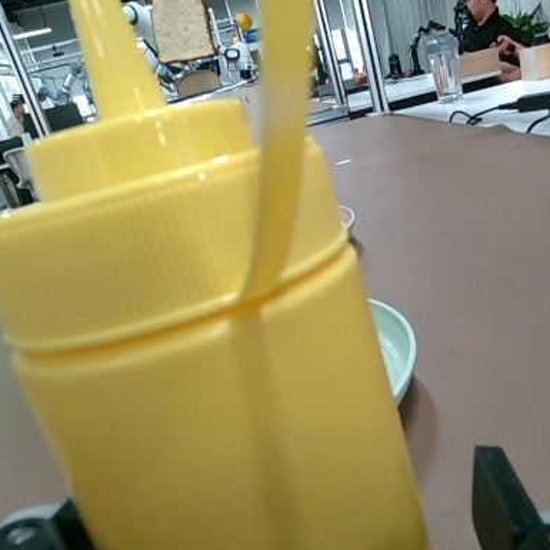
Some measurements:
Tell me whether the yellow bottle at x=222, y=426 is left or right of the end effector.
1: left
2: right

1

